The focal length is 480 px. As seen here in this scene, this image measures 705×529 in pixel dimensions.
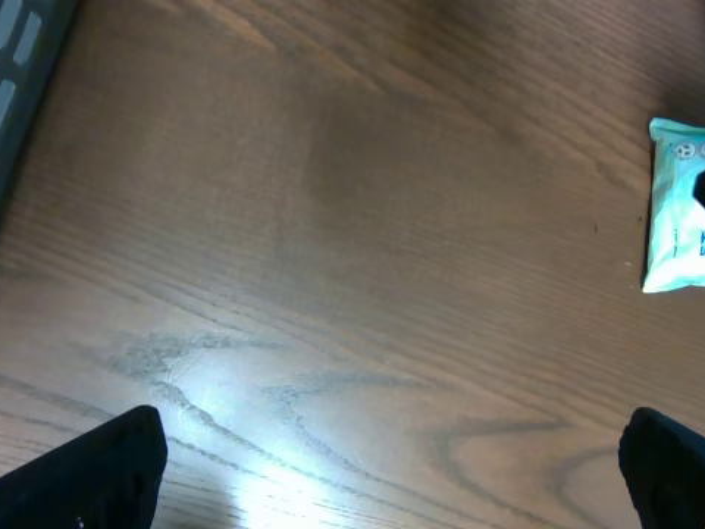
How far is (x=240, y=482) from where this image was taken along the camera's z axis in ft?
1.050

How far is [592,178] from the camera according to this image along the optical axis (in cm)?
34.0

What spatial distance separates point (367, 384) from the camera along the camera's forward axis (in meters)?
0.327

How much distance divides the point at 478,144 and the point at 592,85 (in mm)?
102

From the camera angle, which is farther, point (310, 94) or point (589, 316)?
point (589, 316)

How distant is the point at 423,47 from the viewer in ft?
1.069

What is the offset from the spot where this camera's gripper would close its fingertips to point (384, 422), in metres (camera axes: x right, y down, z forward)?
(0.015, 0.075, 0.234)

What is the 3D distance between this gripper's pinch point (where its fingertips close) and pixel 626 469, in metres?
0.048

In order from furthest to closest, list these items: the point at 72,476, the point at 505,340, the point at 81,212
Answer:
the point at 505,340 > the point at 81,212 > the point at 72,476

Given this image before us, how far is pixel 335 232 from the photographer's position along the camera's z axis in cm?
32.3

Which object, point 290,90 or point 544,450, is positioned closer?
point 290,90

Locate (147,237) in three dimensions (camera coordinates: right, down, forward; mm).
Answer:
(-128, -17, 311)

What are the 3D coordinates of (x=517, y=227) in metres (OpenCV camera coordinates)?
(0.120, -0.027, 0.335)

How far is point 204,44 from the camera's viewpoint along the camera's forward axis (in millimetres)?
312

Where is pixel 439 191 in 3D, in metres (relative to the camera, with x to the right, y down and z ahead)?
(0.061, -0.051, 0.329)

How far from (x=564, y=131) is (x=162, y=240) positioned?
11.36 inches

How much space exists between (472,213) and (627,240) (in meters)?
0.126

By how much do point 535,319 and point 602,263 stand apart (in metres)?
0.068

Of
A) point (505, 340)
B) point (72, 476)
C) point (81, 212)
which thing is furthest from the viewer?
point (505, 340)

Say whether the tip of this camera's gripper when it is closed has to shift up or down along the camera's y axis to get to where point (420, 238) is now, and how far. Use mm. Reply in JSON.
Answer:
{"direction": "up", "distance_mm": 52}

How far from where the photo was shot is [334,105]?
0.321 meters

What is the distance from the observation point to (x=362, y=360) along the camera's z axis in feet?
1.071

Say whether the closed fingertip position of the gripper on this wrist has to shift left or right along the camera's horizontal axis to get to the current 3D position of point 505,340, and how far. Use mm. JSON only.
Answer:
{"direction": "right", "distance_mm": 104}

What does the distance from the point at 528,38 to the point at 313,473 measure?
1.118 ft

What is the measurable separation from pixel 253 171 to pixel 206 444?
0.180 m

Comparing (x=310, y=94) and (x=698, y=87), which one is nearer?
(x=310, y=94)

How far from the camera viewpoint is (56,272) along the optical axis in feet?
1.004
